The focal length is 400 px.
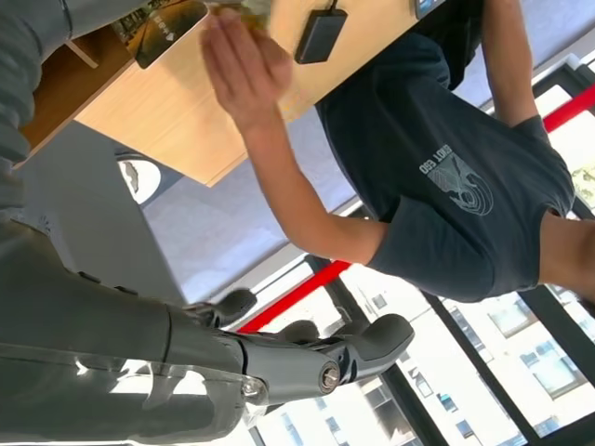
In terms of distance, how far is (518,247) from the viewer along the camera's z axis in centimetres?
63.0

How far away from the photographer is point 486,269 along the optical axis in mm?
613

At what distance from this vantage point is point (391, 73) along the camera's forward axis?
74.5 cm

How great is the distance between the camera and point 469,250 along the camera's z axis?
61.0 cm

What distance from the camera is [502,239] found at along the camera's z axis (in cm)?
62.3

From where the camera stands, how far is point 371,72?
29.68 inches

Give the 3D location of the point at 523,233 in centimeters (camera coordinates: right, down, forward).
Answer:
(35.1, 1.7, 63.6)

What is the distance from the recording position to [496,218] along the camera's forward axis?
629 millimetres

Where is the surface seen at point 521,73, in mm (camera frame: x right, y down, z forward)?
(398, -266, 733)

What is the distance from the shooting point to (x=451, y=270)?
605 millimetres

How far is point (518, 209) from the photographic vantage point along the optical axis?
64.3 centimetres
